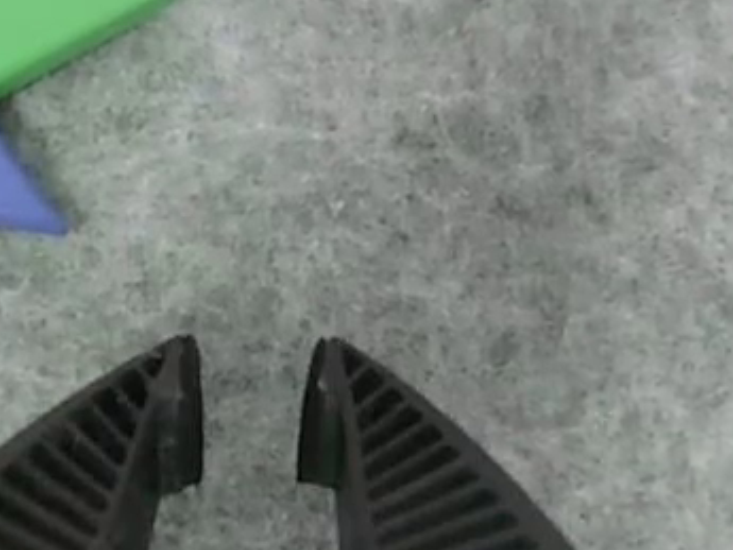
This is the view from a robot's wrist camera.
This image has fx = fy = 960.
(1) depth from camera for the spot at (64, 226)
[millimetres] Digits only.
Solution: 133
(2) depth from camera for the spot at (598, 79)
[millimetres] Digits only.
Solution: 170
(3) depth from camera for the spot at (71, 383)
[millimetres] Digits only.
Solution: 139
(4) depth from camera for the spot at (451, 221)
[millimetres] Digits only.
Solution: 160
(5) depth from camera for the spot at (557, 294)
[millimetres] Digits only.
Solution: 165
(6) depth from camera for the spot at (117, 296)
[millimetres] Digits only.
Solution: 142
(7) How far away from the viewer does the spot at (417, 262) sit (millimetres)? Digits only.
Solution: 157
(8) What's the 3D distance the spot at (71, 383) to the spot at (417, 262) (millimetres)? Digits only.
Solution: 58
